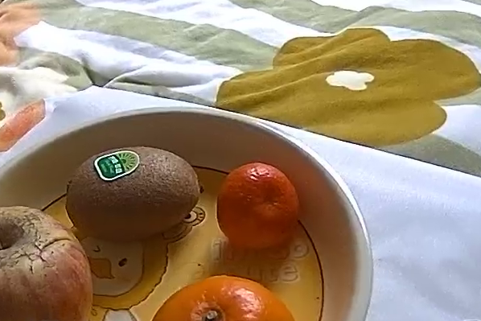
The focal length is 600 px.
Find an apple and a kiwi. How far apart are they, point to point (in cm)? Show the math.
Apple: pixel (3, 269), depth ≈ 20.1 cm
Kiwi: pixel (128, 194), depth ≈ 26.4 cm
Offset across the image ≈ 4.3 cm
Depth offset = 26.4 - 20.1 = 6.3 cm
Straight-line distance = √(offset across the image² + depth offset²) = √(4.3² + 6.3²) = 7.6 cm
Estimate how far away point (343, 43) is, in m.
0.727
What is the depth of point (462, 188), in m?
0.307
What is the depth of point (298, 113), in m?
0.633
